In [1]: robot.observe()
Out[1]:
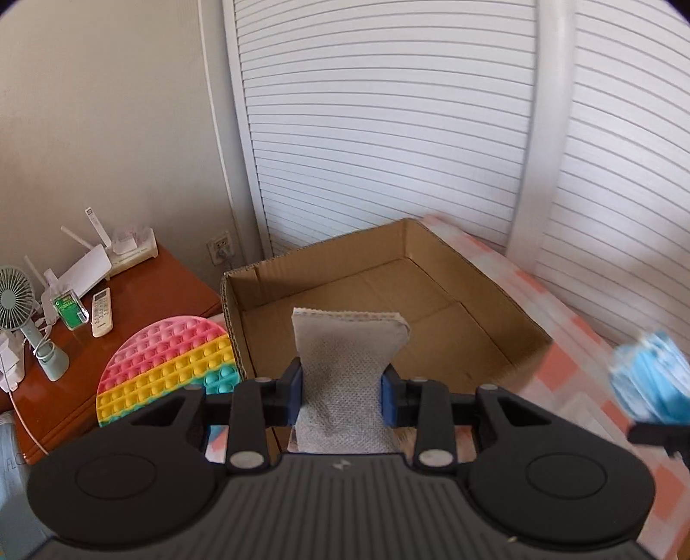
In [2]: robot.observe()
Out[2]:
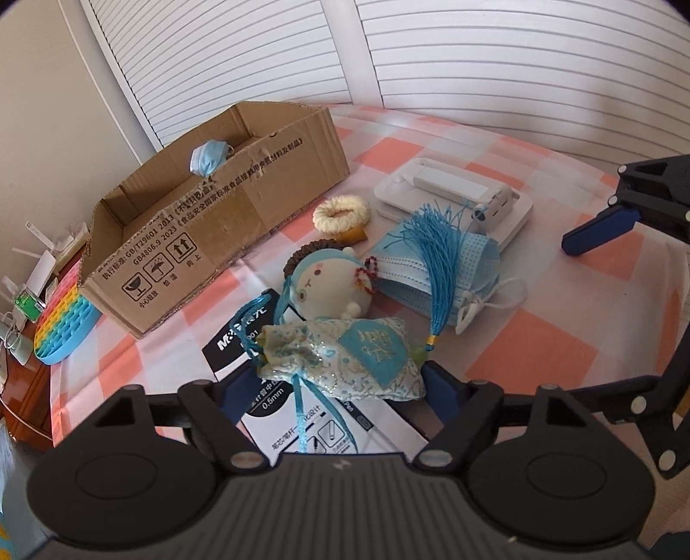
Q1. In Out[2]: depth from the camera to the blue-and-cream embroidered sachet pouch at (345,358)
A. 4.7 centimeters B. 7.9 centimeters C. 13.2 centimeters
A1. C

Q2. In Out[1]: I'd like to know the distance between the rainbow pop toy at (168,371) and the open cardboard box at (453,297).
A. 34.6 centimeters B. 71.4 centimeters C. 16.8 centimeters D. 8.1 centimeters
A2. A

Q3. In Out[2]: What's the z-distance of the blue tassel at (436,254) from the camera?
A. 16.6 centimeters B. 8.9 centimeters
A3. A

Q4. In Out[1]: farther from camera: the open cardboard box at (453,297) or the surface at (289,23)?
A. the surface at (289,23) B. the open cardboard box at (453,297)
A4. A

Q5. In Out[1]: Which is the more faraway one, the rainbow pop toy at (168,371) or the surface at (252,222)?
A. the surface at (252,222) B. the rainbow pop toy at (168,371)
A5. A

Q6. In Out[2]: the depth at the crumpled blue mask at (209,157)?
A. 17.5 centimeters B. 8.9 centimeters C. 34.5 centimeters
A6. C

